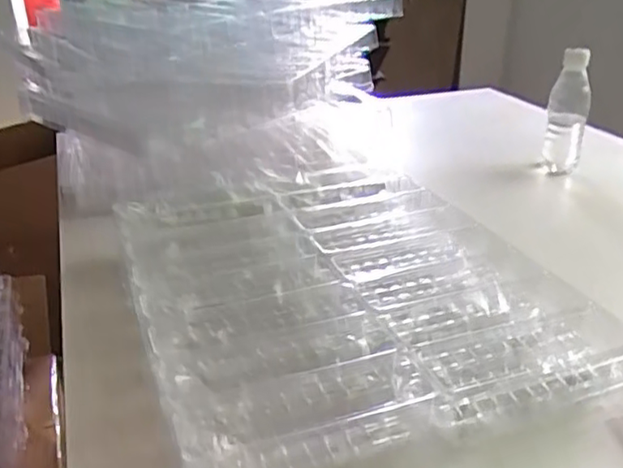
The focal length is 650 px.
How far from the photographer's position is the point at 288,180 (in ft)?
2.296

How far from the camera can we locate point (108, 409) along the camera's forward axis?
19.84 inches

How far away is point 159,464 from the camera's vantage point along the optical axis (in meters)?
0.440

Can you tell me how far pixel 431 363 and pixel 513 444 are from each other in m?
0.082

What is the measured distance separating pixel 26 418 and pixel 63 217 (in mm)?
272

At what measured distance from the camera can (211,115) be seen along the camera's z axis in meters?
0.807

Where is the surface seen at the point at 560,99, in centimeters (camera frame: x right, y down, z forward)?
(34.3, -18.5, 89.1)

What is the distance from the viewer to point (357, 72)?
0.949 metres

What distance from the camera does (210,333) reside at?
0.531 meters

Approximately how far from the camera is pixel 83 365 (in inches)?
22.01

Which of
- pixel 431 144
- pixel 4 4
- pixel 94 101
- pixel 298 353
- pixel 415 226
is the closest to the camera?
pixel 298 353

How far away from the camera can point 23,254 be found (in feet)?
4.637

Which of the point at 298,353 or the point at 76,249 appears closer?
the point at 298,353

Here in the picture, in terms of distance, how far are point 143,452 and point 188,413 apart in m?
0.051

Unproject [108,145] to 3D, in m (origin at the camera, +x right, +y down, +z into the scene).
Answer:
(-0.251, -0.110, 0.798)

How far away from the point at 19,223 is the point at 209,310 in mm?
1010

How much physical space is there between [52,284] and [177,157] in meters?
0.735

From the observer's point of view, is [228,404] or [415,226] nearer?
[228,404]

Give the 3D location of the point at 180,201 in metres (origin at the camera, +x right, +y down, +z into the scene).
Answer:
(-0.142, -0.036, 0.702)

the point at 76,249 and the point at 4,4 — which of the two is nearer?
the point at 76,249

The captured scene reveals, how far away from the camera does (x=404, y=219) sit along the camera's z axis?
66.7 centimetres

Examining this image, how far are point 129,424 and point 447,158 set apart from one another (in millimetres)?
706

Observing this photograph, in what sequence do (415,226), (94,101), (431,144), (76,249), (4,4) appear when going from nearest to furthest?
(415,226) → (76,249) → (94,101) → (431,144) → (4,4)
